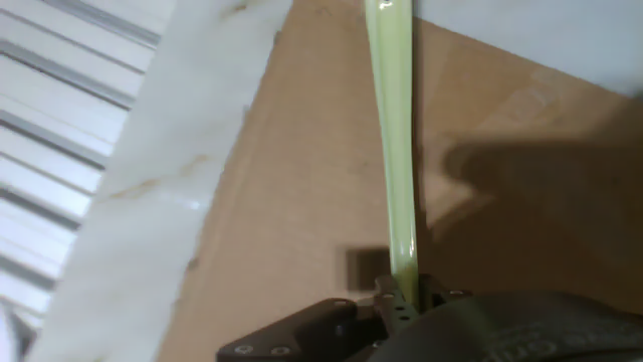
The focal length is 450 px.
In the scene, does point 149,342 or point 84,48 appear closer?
point 149,342

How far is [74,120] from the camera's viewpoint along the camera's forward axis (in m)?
0.357

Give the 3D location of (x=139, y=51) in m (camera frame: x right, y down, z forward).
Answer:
(-0.149, -0.103, 0.360)

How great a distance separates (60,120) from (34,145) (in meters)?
0.029

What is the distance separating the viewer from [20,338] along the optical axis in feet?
1.115

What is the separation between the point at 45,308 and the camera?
0.340 meters

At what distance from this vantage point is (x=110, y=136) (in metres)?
0.351

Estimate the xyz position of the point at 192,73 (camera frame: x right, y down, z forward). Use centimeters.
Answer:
(-10.4, -8.4, 35.0)

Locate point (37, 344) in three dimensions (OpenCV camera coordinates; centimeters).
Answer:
(-21.4, 11.9, 33.6)

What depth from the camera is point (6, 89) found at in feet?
1.195

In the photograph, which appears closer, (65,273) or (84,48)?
(65,273)

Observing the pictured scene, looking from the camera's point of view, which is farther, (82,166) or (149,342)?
(82,166)

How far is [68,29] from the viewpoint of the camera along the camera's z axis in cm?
36.6

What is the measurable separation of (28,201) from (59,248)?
0.153 ft

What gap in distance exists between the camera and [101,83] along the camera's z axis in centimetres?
35.9

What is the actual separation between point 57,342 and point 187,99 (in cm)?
20.3

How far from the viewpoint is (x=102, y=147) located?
0.351 m

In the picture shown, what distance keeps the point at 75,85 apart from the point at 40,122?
0.040m

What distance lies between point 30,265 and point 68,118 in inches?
4.60

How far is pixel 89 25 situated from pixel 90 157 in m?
0.107

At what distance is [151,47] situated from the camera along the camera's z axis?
35.9 centimetres
